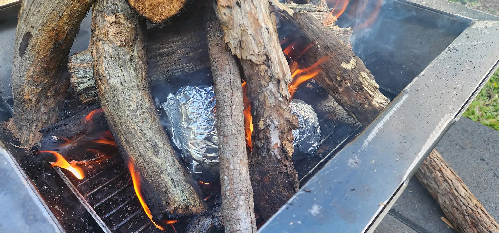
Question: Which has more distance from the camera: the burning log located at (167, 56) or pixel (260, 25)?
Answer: the burning log located at (167, 56)

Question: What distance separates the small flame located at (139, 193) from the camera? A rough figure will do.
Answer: 39 centimeters

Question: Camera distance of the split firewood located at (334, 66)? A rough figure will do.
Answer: 44 centimeters

